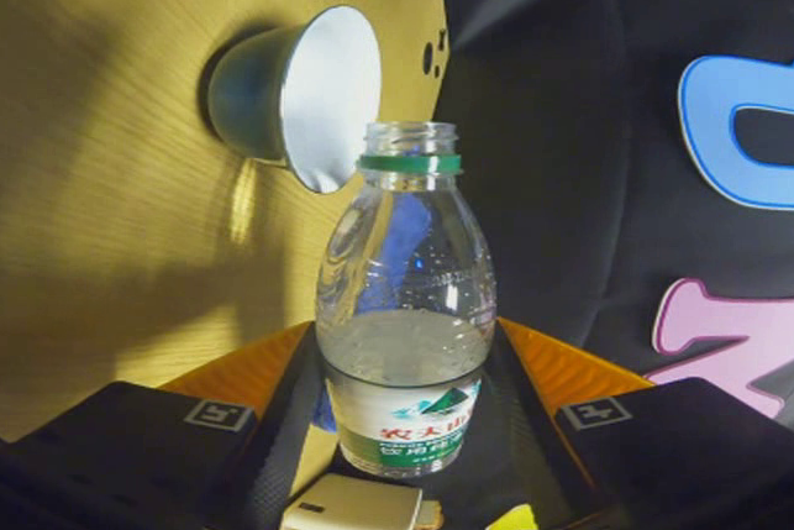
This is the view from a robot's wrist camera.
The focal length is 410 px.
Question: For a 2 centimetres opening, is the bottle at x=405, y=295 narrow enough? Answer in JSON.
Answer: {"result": false}

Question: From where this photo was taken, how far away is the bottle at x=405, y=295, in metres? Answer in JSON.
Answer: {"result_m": 0.113}

